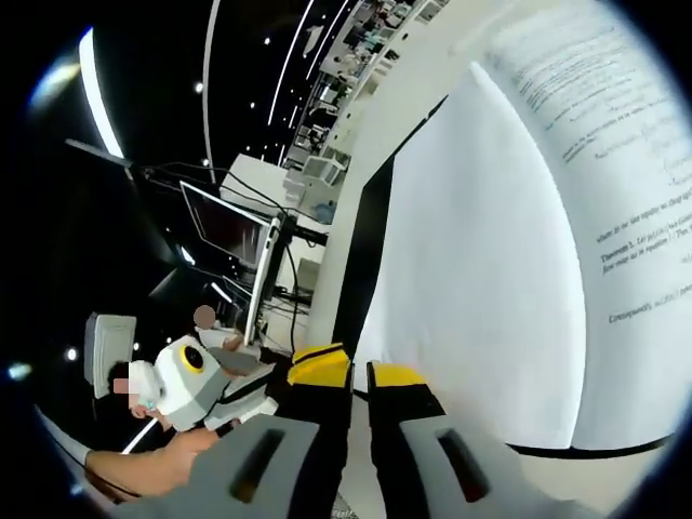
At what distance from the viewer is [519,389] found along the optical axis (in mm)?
66

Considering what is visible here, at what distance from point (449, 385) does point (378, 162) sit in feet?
1.189

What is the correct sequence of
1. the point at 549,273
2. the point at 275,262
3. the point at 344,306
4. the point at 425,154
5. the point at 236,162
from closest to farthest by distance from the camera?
1. the point at 549,273
2. the point at 425,154
3. the point at 344,306
4. the point at 275,262
5. the point at 236,162

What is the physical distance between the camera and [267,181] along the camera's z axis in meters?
3.924

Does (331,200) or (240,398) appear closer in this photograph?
(240,398)

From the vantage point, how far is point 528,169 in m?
0.088

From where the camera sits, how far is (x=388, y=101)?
0.485 metres

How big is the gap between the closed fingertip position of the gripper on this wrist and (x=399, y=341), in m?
0.048

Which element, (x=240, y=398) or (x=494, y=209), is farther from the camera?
(x=240, y=398)

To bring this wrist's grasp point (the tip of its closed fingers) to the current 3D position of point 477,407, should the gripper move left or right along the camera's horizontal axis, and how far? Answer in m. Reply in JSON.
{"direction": "right", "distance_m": 0.054}

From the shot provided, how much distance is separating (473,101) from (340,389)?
232 mm

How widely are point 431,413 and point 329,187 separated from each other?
137.99 inches

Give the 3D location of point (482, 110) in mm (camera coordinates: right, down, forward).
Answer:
(101, -122, 130)

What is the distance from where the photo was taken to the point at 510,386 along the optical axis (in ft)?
0.232

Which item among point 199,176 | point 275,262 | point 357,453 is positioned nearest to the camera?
point 357,453

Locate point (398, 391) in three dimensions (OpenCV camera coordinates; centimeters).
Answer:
(1.7, 5.1, 8.0)

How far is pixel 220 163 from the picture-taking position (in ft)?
11.615

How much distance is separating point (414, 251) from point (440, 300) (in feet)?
0.191

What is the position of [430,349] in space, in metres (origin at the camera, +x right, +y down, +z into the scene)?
(0.047, 0.053, 0.129)

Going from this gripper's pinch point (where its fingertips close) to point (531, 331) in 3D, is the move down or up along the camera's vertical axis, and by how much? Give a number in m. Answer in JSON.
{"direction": "up", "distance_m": 0.034}

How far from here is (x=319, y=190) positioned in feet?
11.345

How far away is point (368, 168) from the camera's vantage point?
42.6 cm

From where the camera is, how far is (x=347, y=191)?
53.4 cm

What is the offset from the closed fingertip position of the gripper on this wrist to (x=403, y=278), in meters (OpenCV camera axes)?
(0.036, -0.050, 0.062)

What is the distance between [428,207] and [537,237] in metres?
0.112

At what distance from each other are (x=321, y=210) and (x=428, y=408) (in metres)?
3.833

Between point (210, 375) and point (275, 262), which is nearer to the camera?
point (210, 375)
